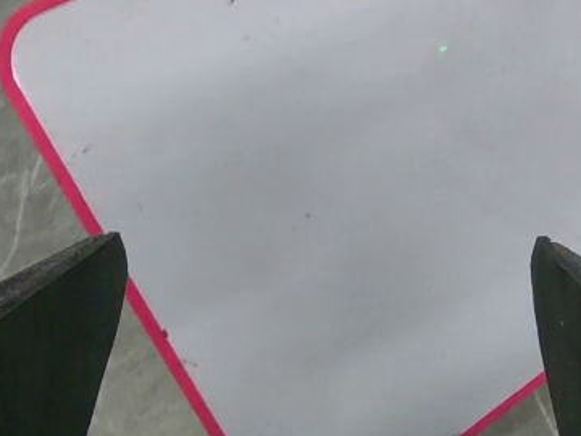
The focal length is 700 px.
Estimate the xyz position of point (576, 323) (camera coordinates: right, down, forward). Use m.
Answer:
(0.048, 0.018, 0.114)

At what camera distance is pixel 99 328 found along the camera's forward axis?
0.14 meters

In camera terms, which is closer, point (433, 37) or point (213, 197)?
point (213, 197)

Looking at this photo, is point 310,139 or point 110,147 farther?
point 310,139

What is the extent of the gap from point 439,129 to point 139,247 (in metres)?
0.15

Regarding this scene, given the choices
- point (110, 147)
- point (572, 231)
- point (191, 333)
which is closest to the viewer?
point (110, 147)

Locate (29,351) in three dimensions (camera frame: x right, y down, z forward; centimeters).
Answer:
(-3.9, 2.0, 11.0)

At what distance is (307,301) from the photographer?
0.32 meters

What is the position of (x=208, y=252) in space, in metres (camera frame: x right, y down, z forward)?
(-0.034, 0.014, 0.308)

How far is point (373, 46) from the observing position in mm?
317

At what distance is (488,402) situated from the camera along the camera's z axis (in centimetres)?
36.2

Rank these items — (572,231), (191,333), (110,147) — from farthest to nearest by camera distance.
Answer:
(572,231) > (191,333) > (110,147)

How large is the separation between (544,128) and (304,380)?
17.7 centimetres

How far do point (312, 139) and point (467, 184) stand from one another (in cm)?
8.6

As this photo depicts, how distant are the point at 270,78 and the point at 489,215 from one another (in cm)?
13.3

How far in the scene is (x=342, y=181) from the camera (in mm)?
322

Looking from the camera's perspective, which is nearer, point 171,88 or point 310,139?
point 171,88

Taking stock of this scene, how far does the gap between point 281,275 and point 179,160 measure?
6.9 centimetres

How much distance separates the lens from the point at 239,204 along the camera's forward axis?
30.8 centimetres

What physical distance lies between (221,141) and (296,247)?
0.06 metres

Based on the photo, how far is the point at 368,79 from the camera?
0.32m

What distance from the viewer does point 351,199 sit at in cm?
32.4

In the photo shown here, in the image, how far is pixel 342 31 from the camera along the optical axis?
31.2 cm
